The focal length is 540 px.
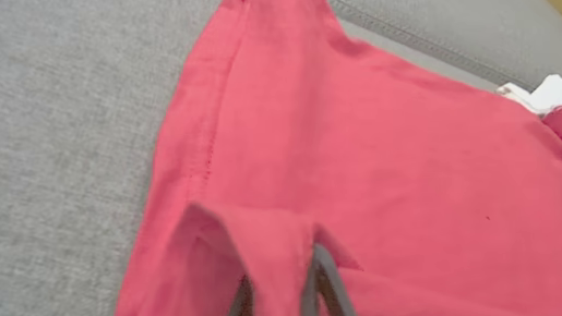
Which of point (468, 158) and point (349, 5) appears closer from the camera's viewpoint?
point (468, 158)

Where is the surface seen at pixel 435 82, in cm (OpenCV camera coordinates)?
(8.5, -4.1, 29.7)

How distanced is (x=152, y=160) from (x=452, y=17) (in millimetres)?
502

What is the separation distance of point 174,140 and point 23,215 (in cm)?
4.9

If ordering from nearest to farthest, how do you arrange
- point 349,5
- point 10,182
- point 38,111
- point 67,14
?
point 10,182 < point 38,111 < point 67,14 < point 349,5

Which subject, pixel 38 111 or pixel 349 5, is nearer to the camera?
pixel 38 111

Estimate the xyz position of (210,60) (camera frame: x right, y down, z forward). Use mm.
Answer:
(-26, -36, 206)

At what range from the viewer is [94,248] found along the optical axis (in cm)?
12.9

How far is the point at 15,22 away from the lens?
0.612 feet

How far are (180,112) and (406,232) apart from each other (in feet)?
0.276

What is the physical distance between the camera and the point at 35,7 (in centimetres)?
19.9

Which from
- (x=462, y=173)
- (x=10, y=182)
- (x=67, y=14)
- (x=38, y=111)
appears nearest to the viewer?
(x=10, y=182)

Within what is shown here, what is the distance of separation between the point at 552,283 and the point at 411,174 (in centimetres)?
6.5

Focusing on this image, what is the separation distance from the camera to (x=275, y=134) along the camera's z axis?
181 mm

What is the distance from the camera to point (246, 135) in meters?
0.176

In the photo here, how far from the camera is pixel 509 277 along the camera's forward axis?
180 mm

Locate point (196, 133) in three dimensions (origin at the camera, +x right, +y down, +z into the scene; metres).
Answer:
(-0.026, -0.007, 0.168)

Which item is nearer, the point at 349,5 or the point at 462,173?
the point at 462,173

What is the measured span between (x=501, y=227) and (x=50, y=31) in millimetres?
180

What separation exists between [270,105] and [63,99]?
68 mm

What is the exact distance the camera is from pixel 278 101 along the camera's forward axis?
0.198m

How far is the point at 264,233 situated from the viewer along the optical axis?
0.098 meters

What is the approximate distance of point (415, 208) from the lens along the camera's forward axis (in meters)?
0.191
